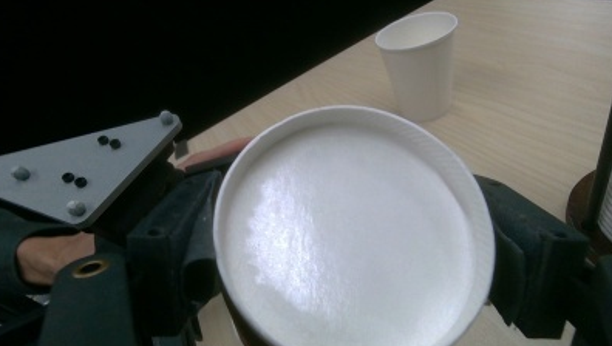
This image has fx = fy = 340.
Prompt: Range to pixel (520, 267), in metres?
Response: 0.072 m

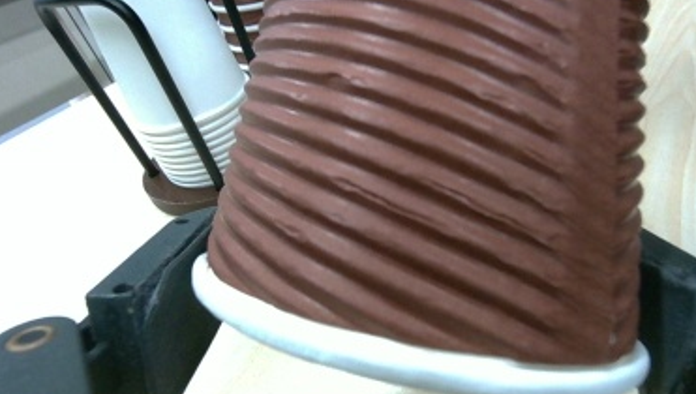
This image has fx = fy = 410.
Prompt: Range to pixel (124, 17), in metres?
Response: 0.185 m

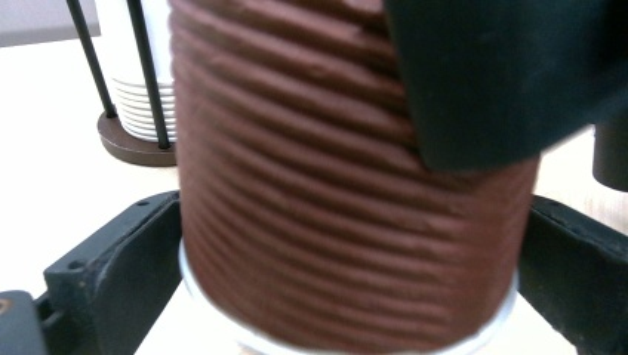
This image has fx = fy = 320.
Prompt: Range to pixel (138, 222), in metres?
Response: 0.072 m

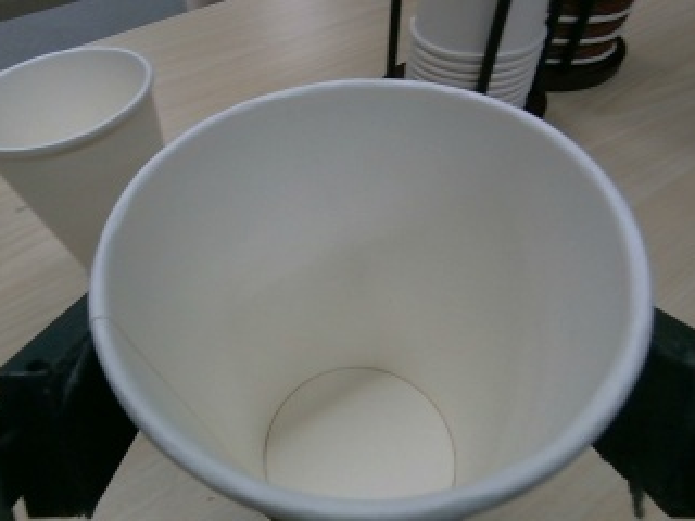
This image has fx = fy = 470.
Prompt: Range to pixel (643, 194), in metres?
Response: 0.268 m

